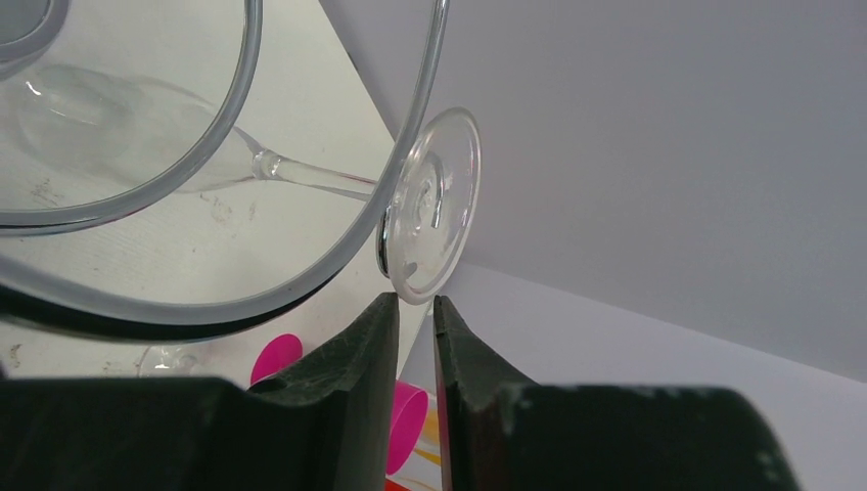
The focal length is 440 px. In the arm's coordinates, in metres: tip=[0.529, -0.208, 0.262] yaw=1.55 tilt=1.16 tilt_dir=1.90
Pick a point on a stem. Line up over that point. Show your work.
Stem: pixel (275, 168)
Going straight down, the gripper lands at: (16, 178)
Error right in the image ≈ 0.178 m
Error up in the image ≈ -0.057 m (as if seen from straight overhead; perspective puts the point's pixel above the landing spot)
Image right, in the arm's axes = (cos(yaw), sin(yaw)) = (cos(1.55), sin(1.55)) = (0.021, 1.000)
Image up, in the arm's axes = (-sin(yaw), cos(yaw)) = (-1.000, 0.021)
Move = error right * image right + error up * image up = 0.178 * (0.021, 1.000) + (-0.057) * (-1.000, 0.021) = (0.061, 0.177) m
Goal = tip + move = (0.529, -0.208) + (0.061, 0.177) = (0.590, -0.031) m
Distance to move = sqrt(0.061^2 + 0.177^2) = 0.187 m
Lined up to begin with (within 0.02 m)? 0.187 >= 0.02, so no
